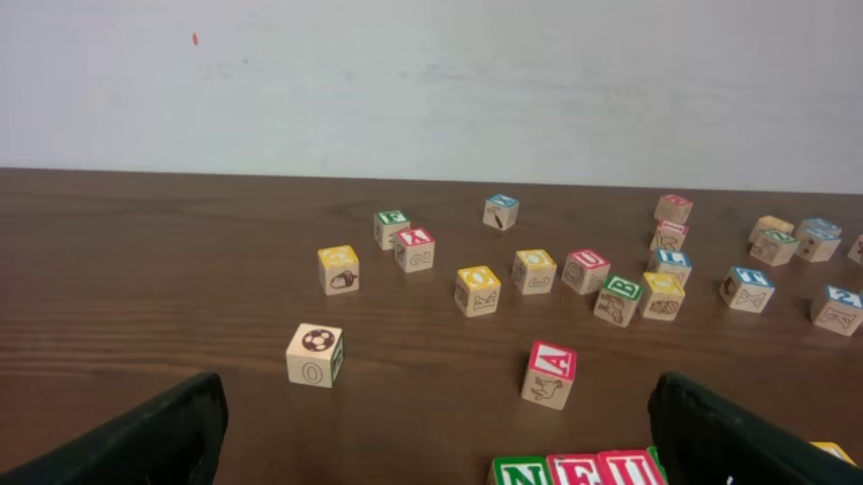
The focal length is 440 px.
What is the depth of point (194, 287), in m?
0.382
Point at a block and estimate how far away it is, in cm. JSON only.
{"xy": [316, 349], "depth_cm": 28.7}
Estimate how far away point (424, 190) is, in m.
0.598
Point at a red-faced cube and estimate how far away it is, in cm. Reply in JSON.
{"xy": [414, 241], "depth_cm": 41.8}
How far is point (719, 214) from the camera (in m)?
0.608
